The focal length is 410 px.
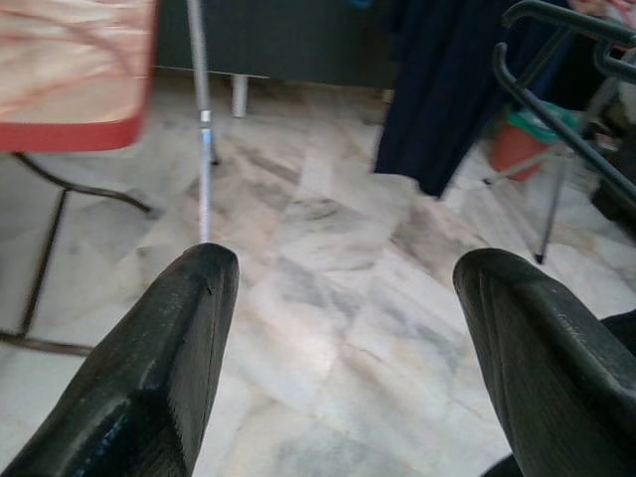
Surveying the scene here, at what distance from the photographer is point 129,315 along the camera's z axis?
67 millimetres

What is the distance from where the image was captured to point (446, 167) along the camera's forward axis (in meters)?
1.079

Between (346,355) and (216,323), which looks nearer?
(216,323)

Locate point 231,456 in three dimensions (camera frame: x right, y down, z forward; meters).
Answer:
(-0.171, 0.407, 0.746)

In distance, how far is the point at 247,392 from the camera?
2.704ft

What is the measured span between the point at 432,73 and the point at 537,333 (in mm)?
1013

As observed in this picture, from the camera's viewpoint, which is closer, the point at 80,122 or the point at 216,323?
the point at 216,323

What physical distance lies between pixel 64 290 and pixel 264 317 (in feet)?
1.443

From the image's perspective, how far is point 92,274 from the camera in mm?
909

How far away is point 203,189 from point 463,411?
777 millimetres

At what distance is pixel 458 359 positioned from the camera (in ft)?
3.179

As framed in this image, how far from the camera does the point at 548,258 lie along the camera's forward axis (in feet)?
4.225

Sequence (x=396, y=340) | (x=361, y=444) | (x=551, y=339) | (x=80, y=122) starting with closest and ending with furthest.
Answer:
(x=551, y=339) → (x=80, y=122) → (x=361, y=444) → (x=396, y=340)

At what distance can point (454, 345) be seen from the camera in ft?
3.254

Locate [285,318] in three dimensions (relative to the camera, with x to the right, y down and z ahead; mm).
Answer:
(-87, 189, 946)

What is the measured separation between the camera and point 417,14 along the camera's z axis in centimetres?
91.1

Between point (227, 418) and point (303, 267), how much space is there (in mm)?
410

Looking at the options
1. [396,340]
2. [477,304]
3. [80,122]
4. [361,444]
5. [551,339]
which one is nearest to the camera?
[551,339]

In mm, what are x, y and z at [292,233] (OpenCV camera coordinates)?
(-85, -14, 1127)

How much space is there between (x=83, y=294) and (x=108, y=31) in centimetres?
73.9

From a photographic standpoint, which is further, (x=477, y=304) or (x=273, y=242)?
(x=273, y=242)

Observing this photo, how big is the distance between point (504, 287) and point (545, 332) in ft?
0.052

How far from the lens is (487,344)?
85 millimetres
